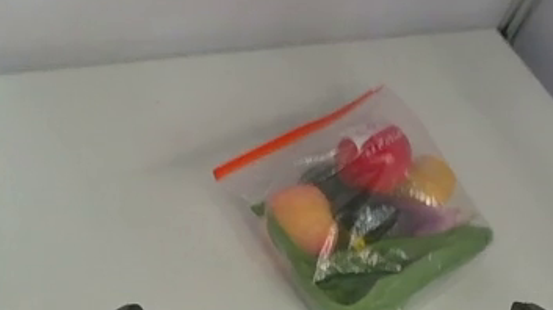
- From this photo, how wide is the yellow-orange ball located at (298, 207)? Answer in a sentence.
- The physical width of the yellow-orange ball located at (298, 207) comes out to 4.9 cm.
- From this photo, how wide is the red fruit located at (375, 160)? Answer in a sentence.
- The physical width of the red fruit located at (375, 160) comes out to 7.6 cm.
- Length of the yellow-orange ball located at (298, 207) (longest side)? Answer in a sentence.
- The maximum extent of the yellow-orange ball located at (298, 207) is roughly 7.4 cm.
